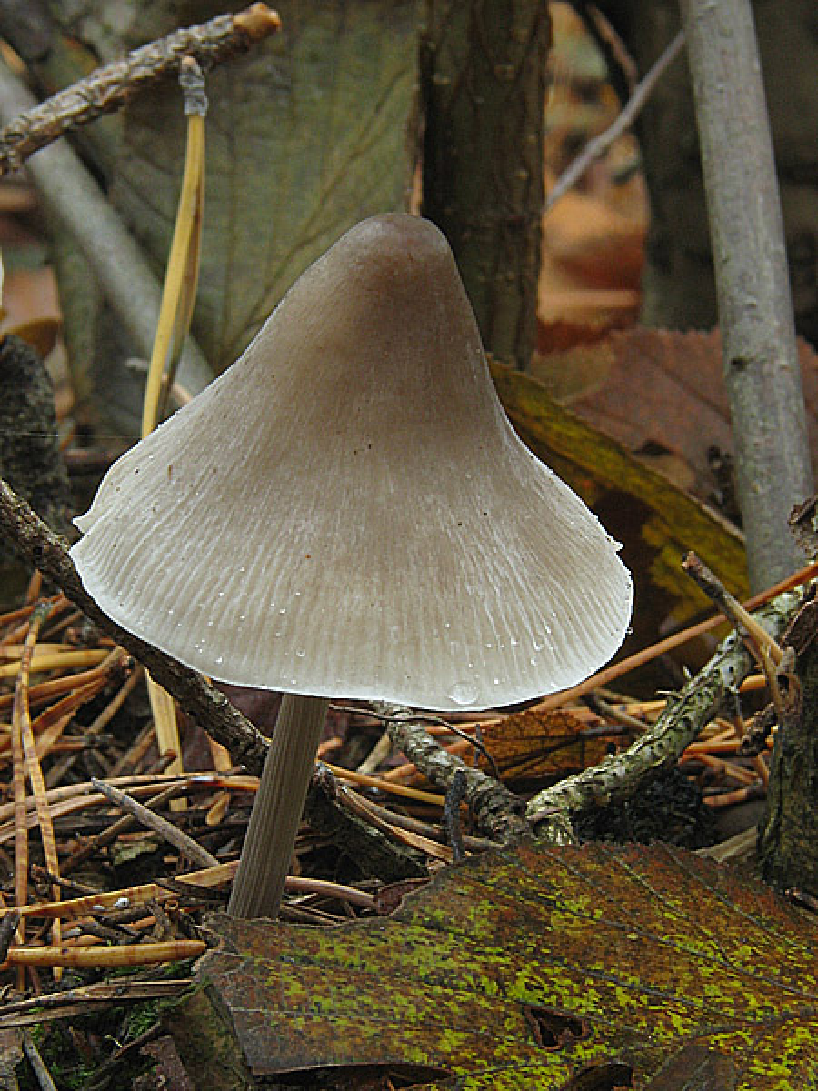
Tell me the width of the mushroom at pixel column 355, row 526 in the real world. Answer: 4.1 cm.
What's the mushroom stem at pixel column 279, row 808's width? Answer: 0.3 cm.
